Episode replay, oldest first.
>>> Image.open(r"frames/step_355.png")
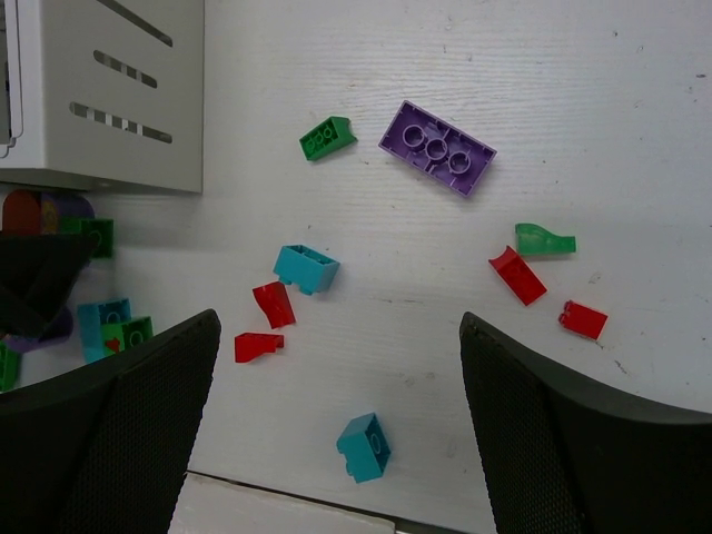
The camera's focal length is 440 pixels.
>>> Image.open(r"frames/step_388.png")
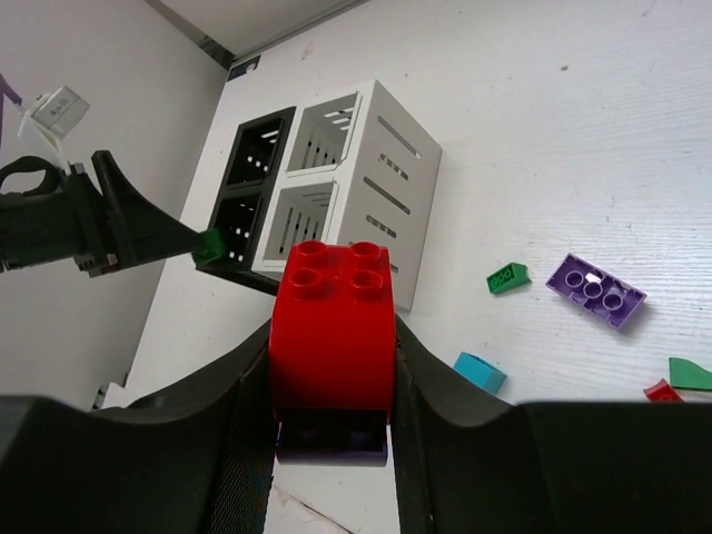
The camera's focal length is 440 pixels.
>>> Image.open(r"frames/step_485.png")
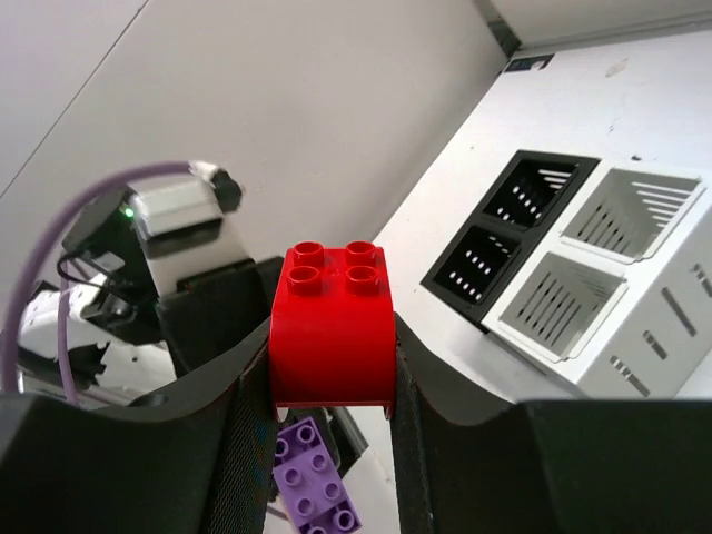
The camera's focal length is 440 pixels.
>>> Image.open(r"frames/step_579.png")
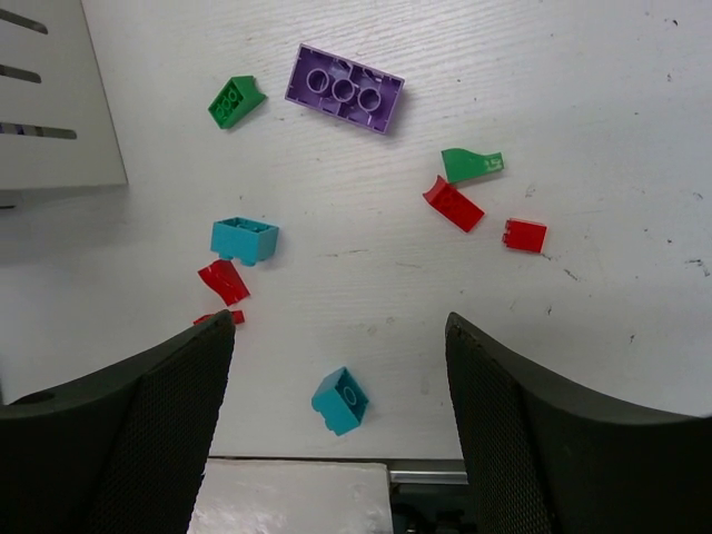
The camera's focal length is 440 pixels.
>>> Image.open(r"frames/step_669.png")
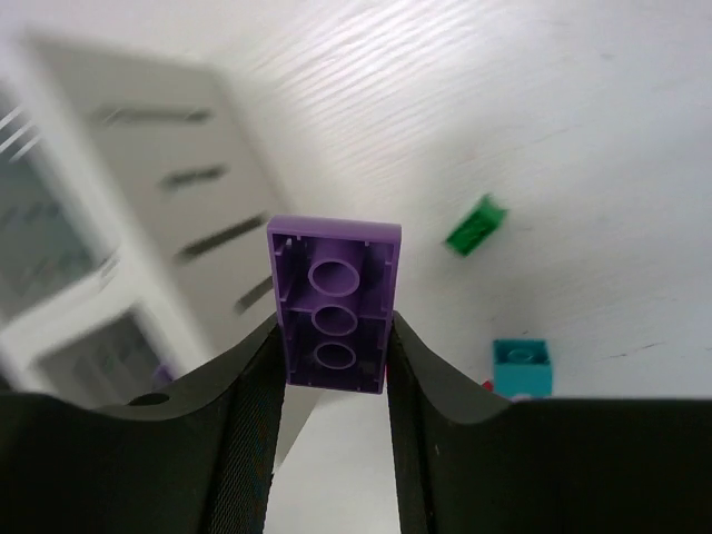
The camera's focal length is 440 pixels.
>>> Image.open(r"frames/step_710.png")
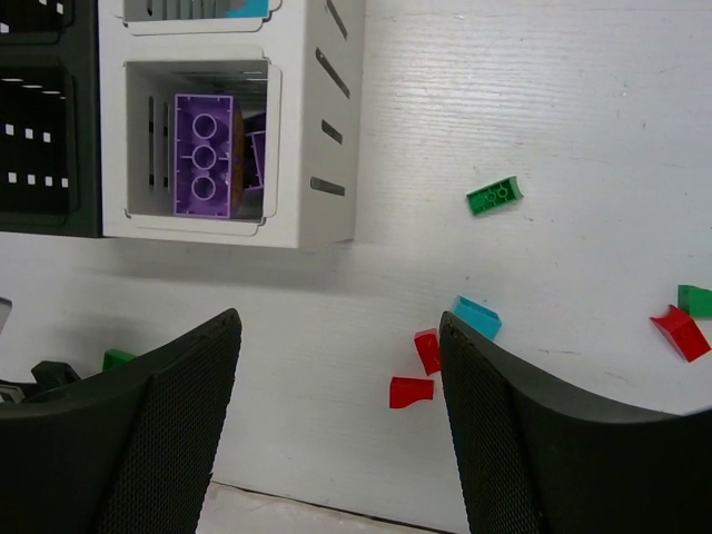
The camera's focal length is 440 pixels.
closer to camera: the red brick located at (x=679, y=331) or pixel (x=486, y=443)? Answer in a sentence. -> Comparing the red brick located at (x=679, y=331) with pixel (x=486, y=443), the nearer to the camera is pixel (x=486, y=443).
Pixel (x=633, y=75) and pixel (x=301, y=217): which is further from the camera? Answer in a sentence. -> Comparing pixel (x=633, y=75) with pixel (x=301, y=217), the object at greater depth is pixel (x=633, y=75).
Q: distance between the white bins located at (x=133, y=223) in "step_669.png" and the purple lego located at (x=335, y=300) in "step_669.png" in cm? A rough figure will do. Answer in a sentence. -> Measured in 3D, the distance from the white bins located at (x=133, y=223) in "step_669.png" to the purple lego located at (x=335, y=300) in "step_669.png" is 9 centimeters.
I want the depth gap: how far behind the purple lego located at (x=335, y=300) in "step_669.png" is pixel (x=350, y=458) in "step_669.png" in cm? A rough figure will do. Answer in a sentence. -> With the purple lego located at (x=335, y=300) in "step_669.png" set to zero depth, pixel (x=350, y=458) in "step_669.png" sits at 21 centimeters.
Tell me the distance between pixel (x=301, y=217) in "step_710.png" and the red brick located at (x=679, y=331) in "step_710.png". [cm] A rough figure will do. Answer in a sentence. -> The distance from pixel (x=301, y=217) in "step_710.png" to the red brick located at (x=679, y=331) in "step_710.png" is 25 centimeters.
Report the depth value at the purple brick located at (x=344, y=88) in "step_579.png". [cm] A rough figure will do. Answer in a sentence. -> The depth of the purple brick located at (x=344, y=88) in "step_579.png" is 25 centimeters.
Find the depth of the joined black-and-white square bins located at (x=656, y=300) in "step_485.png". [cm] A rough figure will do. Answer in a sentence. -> The z-distance from the camera to the joined black-and-white square bins located at (x=656, y=300) in "step_485.png" is 32 centimeters.
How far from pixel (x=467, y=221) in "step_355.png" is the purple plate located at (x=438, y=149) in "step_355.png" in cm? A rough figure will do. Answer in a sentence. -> Between the purple plate located at (x=438, y=149) in "step_355.png" and pixel (x=467, y=221) in "step_355.png", the distance is 5 centimeters.
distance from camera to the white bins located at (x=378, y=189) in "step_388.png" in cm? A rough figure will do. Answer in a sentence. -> Measured from the camera, the white bins located at (x=378, y=189) in "step_388.png" is 41 centimeters away.
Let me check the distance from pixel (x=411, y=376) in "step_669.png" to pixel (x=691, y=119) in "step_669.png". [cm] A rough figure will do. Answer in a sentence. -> The actual distance between pixel (x=411, y=376) in "step_669.png" and pixel (x=691, y=119) in "step_669.png" is close to 21 centimeters.
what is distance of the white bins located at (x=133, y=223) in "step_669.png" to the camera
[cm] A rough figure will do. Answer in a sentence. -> The white bins located at (x=133, y=223) in "step_669.png" appears at a camera distance of 16 centimeters.
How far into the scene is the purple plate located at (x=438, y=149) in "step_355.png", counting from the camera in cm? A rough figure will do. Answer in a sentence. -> Looking through the camera, the purple plate located at (x=438, y=149) in "step_355.png" is about 27 centimeters away.
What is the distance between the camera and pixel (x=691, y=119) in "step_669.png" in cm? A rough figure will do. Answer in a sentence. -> In camera coordinates, pixel (x=691, y=119) in "step_669.png" has a depth of 21 centimeters.
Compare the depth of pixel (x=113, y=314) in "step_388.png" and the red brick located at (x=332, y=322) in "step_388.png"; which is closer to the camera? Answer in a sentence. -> Between pixel (x=113, y=314) in "step_388.png" and the red brick located at (x=332, y=322) in "step_388.png", the lens is nearest to the red brick located at (x=332, y=322) in "step_388.png".
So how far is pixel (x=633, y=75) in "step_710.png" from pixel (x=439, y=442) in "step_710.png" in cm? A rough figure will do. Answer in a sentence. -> The straight-line distance between pixel (x=633, y=75) in "step_710.png" and pixel (x=439, y=442) in "step_710.png" is 29 centimeters.
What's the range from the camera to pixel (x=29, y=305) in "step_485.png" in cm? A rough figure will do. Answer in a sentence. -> The depth of pixel (x=29, y=305) in "step_485.png" is 48 centimeters.
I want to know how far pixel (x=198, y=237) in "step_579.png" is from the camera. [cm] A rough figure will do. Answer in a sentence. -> From the lens, pixel (x=198, y=237) in "step_579.png" is about 31 centimeters away.
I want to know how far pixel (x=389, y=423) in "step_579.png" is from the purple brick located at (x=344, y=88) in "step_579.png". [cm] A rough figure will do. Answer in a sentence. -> The distance of pixel (x=389, y=423) in "step_579.png" from the purple brick located at (x=344, y=88) in "step_579.png" is about 23 centimeters.
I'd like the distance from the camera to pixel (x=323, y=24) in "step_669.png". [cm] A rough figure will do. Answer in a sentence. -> From where the picture was taken, pixel (x=323, y=24) in "step_669.png" is about 24 centimeters away.
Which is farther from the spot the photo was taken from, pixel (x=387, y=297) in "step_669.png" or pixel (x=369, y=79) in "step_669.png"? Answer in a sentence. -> For pixel (x=387, y=297) in "step_669.png" versus pixel (x=369, y=79) in "step_669.png", the deeper object is pixel (x=369, y=79) in "step_669.png".
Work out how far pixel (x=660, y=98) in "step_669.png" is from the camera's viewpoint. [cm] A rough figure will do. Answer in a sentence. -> Pixel (x=660, y=98) in "step_669.png" is at a depth of 21 centimeters.
